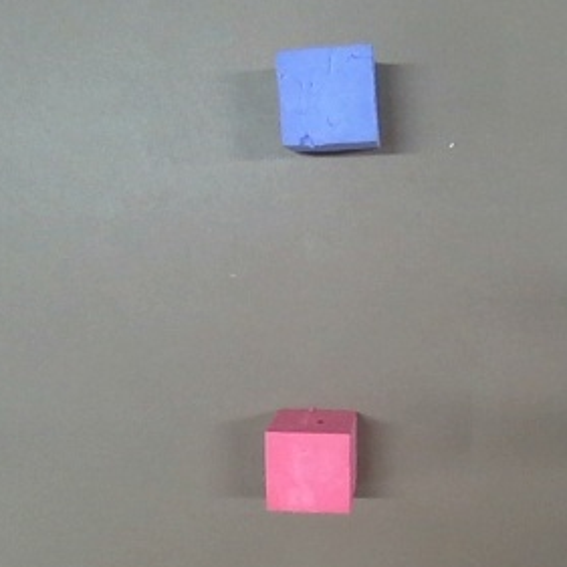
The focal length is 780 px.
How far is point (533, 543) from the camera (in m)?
0.61
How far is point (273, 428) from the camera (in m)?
0.56
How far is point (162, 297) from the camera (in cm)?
58.0
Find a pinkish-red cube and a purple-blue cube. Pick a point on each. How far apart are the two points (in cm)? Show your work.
Pinkish-red cube: pixel (311, 463), depth ~ 54.8 cm
Purple-blue cube: pixel (331, 97), depth ~ 49.3 cm
Difference across the image ~ 23.7 cm
Depth difference = 54.8 - 49.3 = 5.5 cm
Total distance = sqrt(difference across the image**2 + depth difference**2) = sqrt(23.7**2 + 5.5**2) = 24.3 cm
